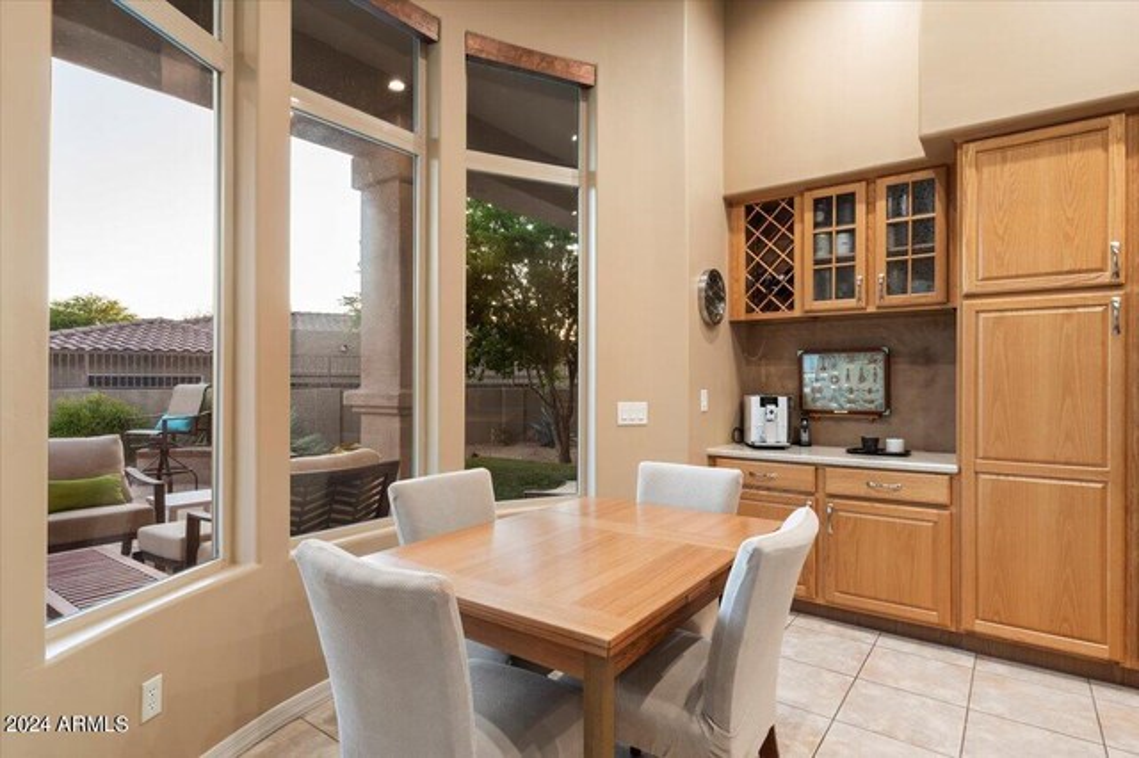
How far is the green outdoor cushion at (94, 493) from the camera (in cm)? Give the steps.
Edge pixels: (47, 497), (127, 486)
Actual size ≈ 23.7 cm
Apparent size = √((127 - 47)² + (497 - 486)²) = 81 px
Focal length ≈ 610 px
Depth = focal length × actual size / apparent size = 610 × 23.7 / 81 = 178.5 cm
